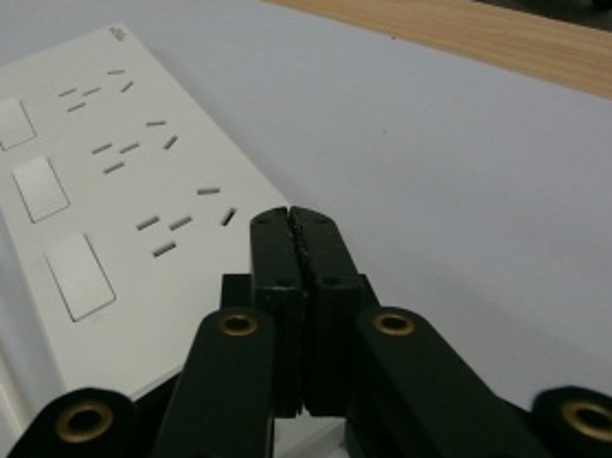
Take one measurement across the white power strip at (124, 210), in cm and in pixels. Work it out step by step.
Real size ≈ 8.4 cm
Endpoints: (16, 249), (254, 165)
Apparent size = √((254 - 16)² + (249 - 165)²) = 252 px
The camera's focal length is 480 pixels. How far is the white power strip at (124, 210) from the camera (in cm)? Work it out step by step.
Distance = focal length · real size / apparent size = 480 · 8.4 / 252 = 16.0 cm
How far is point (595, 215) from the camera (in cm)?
17.3
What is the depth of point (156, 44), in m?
0.27
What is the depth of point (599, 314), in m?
0.15
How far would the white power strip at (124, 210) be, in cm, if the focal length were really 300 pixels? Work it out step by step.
Distance = focal length · real size / apparent size = 300 · 8.4 / 252 = 10.0 cm
